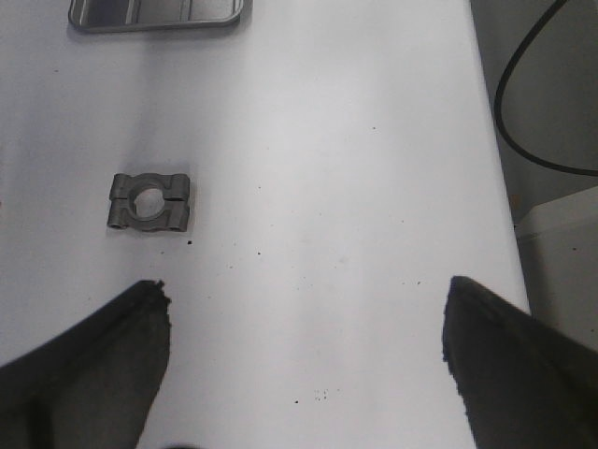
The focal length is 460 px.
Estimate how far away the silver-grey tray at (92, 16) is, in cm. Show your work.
Physical span ≈ 14.8 cm
Opposite edges: (68, 16), (238, 16)
Span in the image = 238 − 68 = 170 px
Distance from the camera = focal length × physical span ÷ span in the image = 460 × 14.8 ÷ 170 = 40.0 cm
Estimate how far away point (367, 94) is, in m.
0.346
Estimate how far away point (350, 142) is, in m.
0.331
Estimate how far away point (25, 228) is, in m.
0.326
